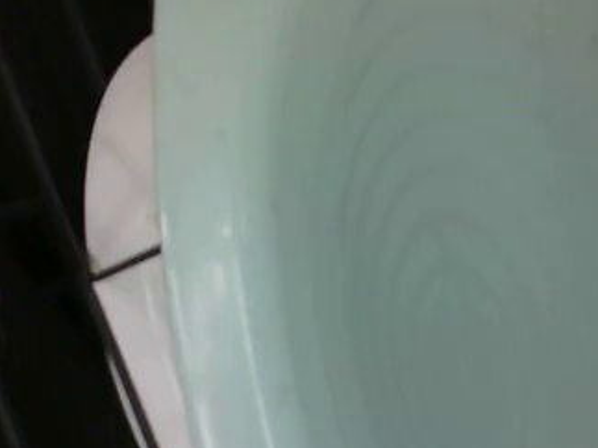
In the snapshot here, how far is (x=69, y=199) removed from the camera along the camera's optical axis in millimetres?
352

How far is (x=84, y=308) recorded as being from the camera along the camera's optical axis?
349 mm

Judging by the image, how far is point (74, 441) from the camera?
343mm

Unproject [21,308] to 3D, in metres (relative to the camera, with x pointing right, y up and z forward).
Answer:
(-0.083, -0.026, 0.341)

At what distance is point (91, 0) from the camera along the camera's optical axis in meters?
0.364

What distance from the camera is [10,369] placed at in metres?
0.338

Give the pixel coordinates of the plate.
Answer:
(534, 260)

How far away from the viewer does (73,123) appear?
1.169 feet

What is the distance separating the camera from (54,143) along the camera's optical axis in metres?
0.353

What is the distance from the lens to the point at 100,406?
34.7 cm
